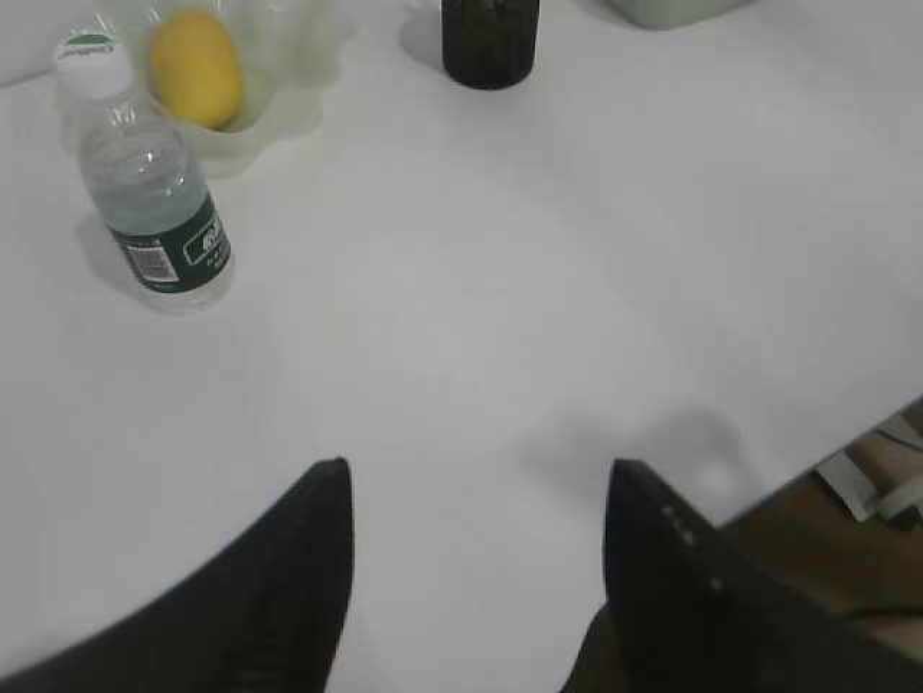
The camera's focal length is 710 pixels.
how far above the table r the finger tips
approx. 25.3 centimeters

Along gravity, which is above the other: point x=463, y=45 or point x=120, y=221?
point x=120, y=221

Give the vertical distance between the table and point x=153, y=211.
approx. 8.9 centimeters

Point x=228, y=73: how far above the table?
approx. 4.4 centimeters

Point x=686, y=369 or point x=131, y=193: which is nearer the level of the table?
point x=686, y=369

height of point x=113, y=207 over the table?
approx. 9.3 centimeters

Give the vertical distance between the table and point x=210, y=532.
approx. 0.0 centimeters

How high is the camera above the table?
approx. 37.1 centimeters

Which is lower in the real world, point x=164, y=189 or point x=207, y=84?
point x=207, y=84

